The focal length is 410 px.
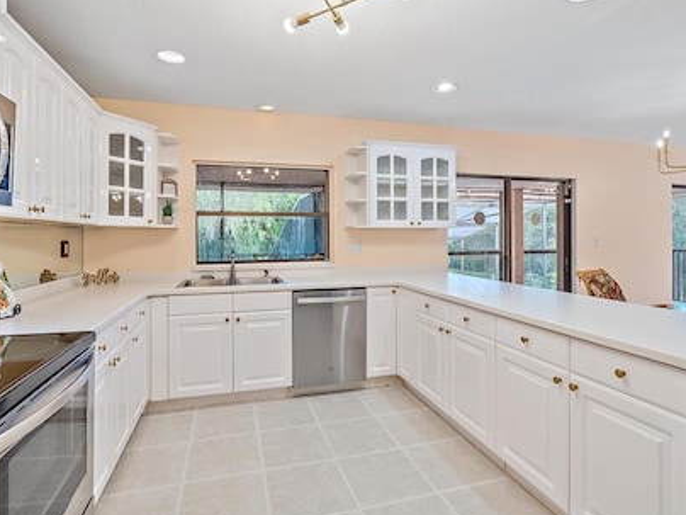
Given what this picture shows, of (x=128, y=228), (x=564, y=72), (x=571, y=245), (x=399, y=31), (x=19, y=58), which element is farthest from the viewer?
(x=571, y=245)

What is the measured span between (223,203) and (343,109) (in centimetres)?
138

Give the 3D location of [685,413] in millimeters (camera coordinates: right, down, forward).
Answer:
(1046, 472, 1311)

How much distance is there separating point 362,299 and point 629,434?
2.01 metres

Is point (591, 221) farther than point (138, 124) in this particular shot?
Yes

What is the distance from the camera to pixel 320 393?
3281mm

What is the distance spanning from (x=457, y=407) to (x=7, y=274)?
265 centimetres

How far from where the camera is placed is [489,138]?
4.45 meters

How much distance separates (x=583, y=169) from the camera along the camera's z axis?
4806 mm

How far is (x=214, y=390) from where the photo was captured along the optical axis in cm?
297

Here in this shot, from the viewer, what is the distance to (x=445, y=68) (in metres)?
2.76

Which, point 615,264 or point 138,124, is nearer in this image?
point 138,124

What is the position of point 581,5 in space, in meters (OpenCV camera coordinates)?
(1.18, -1.25, 1.99)

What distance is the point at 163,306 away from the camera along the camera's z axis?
9.29 ft

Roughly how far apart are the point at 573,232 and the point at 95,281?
490 centimetres

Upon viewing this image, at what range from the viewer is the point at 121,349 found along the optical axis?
2.17 metres

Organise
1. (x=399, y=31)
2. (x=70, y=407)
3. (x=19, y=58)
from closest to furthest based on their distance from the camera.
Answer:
(x=70, y=407), (x=19, y=58), (x=399, y=31)

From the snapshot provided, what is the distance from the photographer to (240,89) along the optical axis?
3082mm

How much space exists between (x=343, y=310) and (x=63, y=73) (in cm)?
234

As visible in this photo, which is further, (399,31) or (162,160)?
(162,160)

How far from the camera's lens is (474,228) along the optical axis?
4.63 meters

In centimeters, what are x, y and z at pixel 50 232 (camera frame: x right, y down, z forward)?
(-196, -18, 270)

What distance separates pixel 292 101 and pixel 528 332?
2541mm
